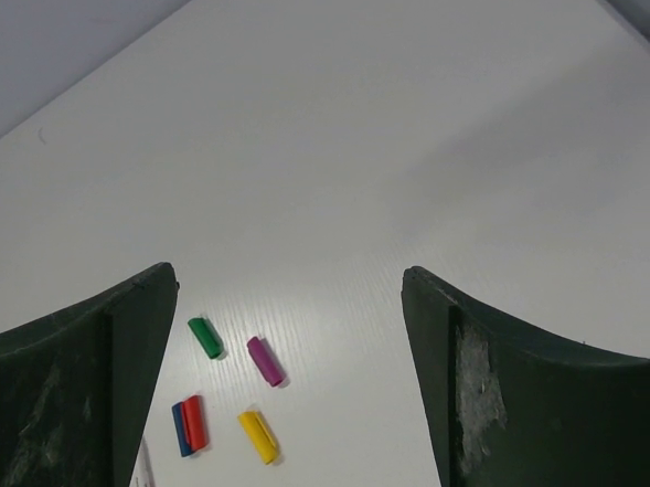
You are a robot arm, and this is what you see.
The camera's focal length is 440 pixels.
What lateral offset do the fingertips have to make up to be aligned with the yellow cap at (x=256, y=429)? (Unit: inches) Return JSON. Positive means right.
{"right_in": -1.3}
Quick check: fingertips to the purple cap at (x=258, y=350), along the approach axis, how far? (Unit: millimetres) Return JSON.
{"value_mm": 59}
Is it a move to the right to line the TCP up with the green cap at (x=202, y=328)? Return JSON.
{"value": false}
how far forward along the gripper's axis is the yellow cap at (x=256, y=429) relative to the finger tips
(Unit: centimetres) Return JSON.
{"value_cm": 0.5}
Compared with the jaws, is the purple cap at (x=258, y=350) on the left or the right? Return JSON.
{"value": "left"}
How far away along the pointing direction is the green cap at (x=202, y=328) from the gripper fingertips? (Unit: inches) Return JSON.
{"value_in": 3.4}
